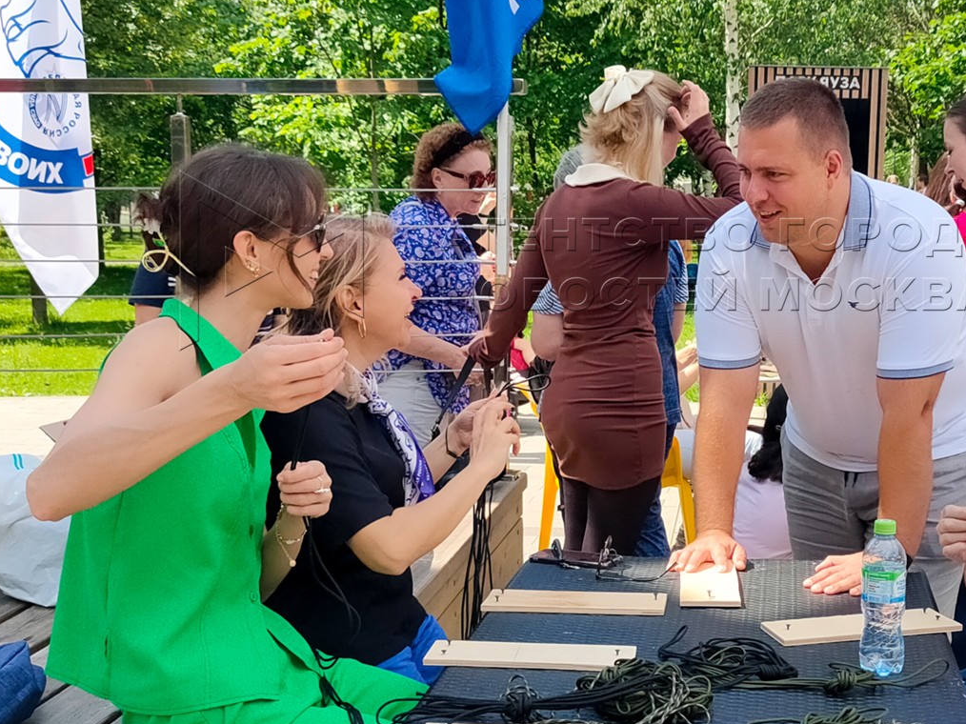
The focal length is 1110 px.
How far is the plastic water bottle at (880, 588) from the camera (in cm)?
197.9
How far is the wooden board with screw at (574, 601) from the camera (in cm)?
231.8
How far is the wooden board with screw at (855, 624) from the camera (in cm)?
214.3
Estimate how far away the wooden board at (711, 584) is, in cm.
235.4
